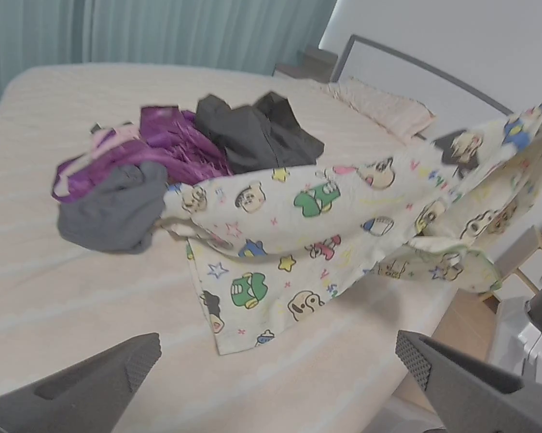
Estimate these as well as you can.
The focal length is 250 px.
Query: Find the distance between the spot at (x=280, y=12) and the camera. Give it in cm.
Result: 148.0
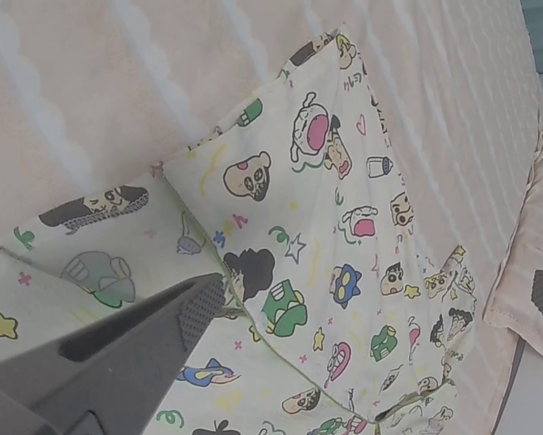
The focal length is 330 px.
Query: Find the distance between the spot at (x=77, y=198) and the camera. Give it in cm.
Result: 20.2
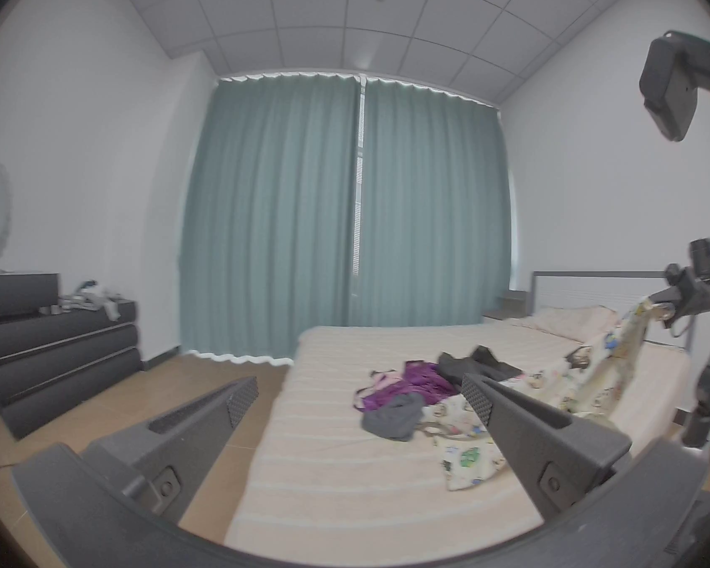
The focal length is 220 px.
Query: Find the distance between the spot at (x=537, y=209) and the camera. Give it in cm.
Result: 162.3
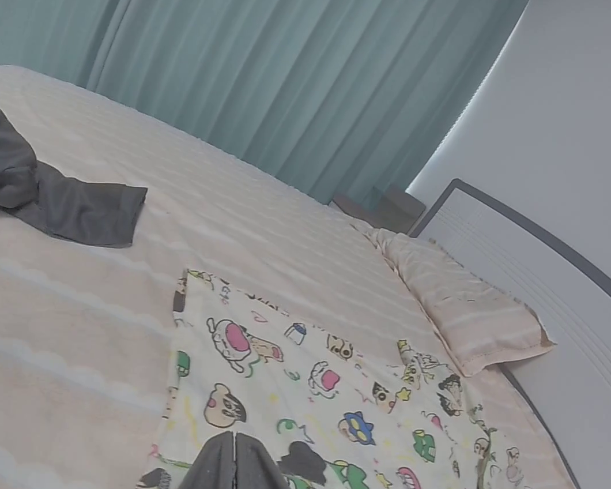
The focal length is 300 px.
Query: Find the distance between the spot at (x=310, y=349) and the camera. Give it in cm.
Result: 35.1
